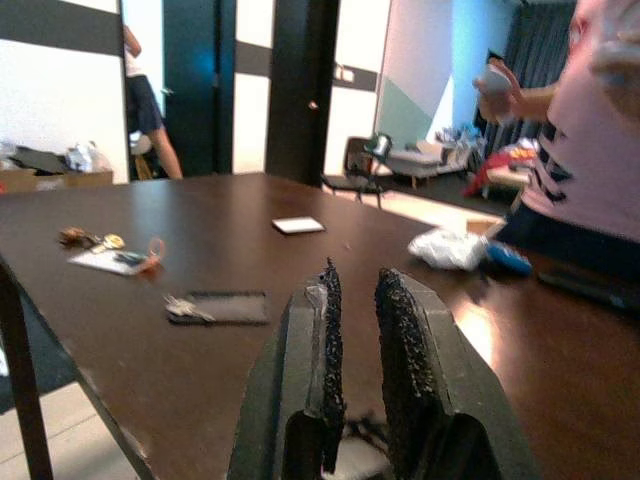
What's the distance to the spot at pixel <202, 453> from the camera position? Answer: 255 millimetres
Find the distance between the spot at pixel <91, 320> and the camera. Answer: 392 millimetres
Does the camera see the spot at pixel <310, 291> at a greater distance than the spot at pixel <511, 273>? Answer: no
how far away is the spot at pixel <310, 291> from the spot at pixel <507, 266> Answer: 584 millimetres
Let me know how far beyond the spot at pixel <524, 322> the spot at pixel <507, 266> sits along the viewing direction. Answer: 137 millimetres
